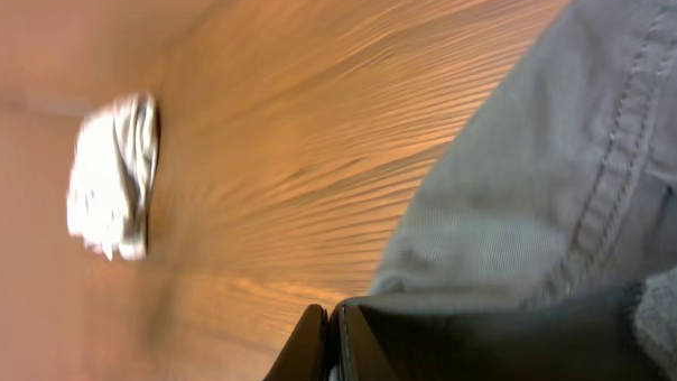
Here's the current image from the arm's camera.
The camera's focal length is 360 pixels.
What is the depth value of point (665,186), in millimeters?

181

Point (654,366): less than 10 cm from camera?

no

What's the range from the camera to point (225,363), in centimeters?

46.4

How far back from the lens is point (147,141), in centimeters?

61.0

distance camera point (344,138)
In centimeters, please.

34.7

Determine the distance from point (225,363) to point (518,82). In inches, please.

17.9

